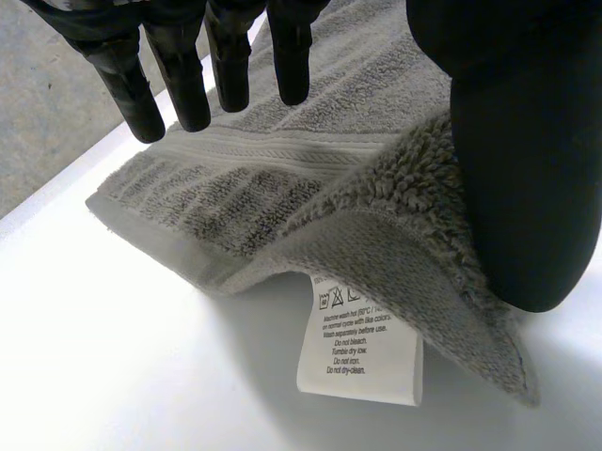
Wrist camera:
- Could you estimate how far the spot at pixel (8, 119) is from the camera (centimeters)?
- I'd say 53.5 centimeters.
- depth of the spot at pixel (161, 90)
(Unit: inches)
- Close to 24.8 inches.
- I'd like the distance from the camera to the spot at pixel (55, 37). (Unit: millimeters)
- Looks like 536 millimeters.
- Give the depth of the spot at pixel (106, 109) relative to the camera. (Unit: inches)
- About 23.6 inches from the camera.
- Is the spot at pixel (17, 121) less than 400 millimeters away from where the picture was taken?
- No.
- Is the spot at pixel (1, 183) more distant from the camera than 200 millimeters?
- Yes.
